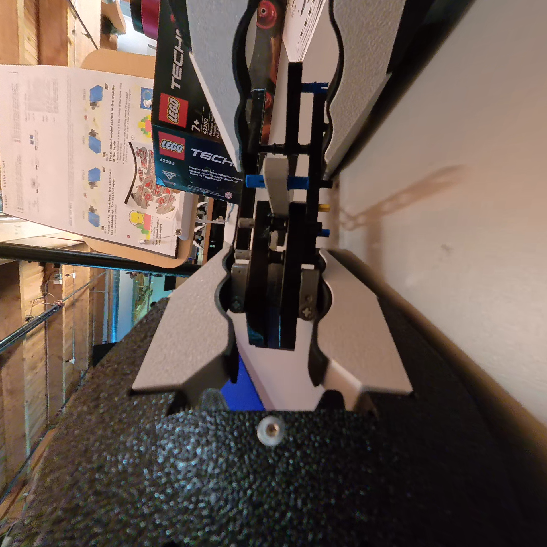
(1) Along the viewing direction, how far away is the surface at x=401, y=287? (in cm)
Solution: 9.4 cm from the camera.
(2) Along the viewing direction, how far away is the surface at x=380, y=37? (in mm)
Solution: Looks like 86 mm.
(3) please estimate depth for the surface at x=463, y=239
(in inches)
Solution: Estimated at 2.9 in.
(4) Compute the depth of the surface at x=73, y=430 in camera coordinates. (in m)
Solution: 0.053 m.
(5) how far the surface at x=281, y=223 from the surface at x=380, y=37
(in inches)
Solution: I'd say 3.1 in.
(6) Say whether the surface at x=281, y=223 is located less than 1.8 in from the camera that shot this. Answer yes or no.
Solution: no
